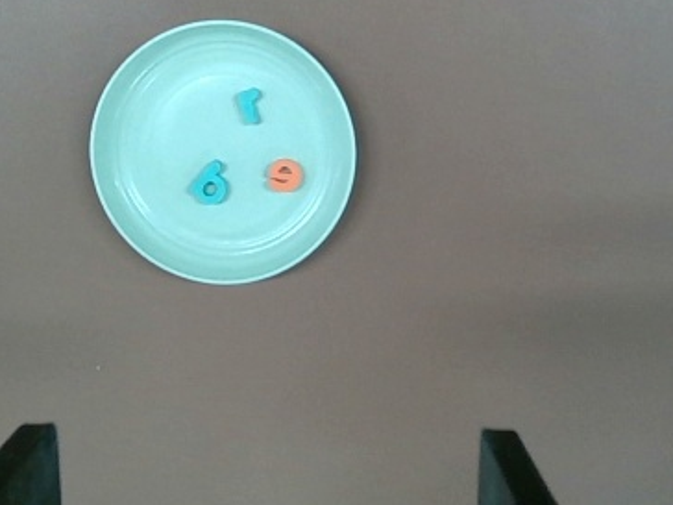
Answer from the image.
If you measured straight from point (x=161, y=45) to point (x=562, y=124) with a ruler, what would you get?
31.0 cm
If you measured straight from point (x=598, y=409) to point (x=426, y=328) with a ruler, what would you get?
16.1 cm
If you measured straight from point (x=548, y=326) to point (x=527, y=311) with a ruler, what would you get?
2.1 cm
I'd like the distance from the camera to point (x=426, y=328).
59.0 cm
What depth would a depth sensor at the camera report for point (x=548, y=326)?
59.0 cm
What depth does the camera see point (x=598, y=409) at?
60.9 cm
